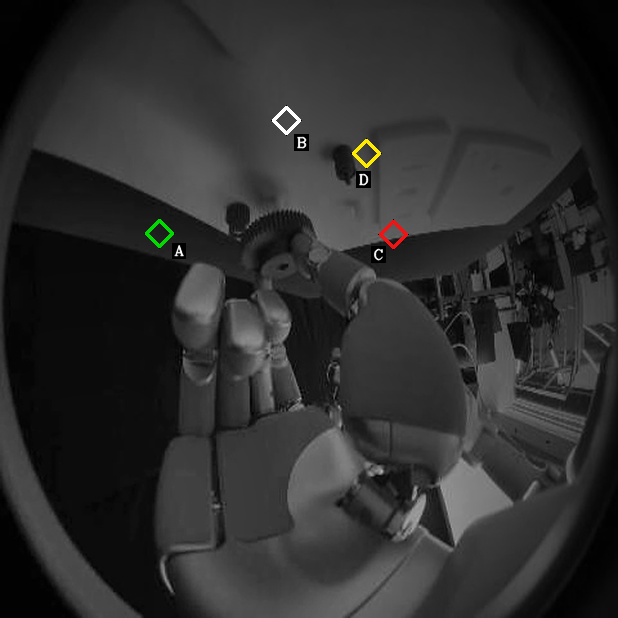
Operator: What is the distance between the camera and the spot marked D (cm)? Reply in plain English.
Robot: The distance from the camera to the spot marked D is 9.8 cm.
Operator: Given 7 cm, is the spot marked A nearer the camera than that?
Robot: No
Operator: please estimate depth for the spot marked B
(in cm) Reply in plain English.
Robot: The distance between the camera and the spot marked B comes out to 7.5 cm.
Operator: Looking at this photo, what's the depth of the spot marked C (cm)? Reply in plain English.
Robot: In this image, the depth of the spot marked C is roughly 21.7 cm.
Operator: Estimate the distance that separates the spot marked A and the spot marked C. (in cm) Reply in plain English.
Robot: distance from the spot marked A to the spot marked C is roughly 30.0 cm
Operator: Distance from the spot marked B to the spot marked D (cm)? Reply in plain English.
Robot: The distance of the spot marked D from the spot marked B is about 5.8 cm.
